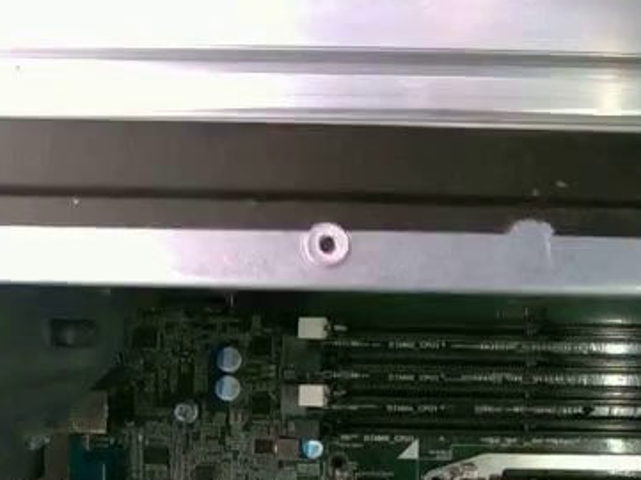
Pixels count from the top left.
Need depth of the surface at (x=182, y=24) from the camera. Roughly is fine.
10 inches
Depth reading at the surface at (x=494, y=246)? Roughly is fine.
3 inches
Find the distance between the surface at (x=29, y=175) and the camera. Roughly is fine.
3 inches
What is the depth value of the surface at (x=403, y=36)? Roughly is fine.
10 inches
